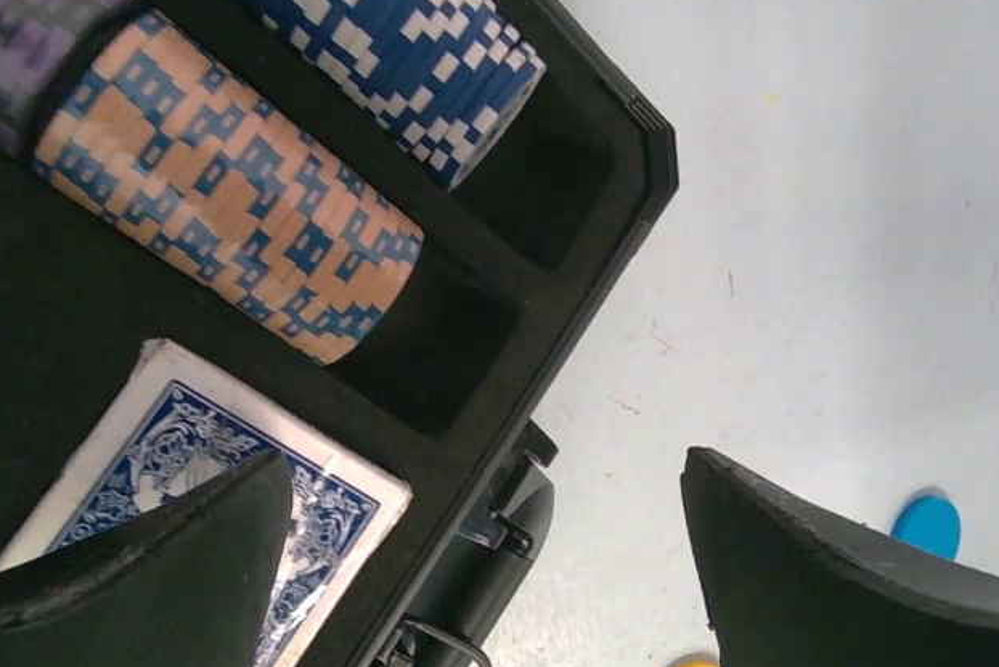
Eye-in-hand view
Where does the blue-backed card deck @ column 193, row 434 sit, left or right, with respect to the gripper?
left
